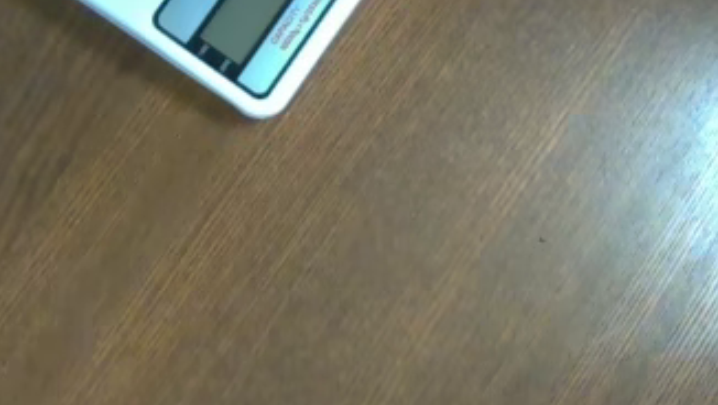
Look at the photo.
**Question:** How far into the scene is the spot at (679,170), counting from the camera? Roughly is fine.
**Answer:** About 0.32 metres

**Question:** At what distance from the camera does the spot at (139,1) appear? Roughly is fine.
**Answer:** About 0.29 metres

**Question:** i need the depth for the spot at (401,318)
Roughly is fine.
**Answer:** About 0.30 metres

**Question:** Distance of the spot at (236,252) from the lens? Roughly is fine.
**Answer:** About 0.30 metres

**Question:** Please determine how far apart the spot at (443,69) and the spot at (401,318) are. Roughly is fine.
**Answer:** About 0.11 metres

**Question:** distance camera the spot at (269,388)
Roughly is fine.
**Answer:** About 0.29 metres

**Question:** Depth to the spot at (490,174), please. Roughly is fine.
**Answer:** About 0.31 metres

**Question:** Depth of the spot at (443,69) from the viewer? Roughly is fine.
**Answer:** About 0.32 metres

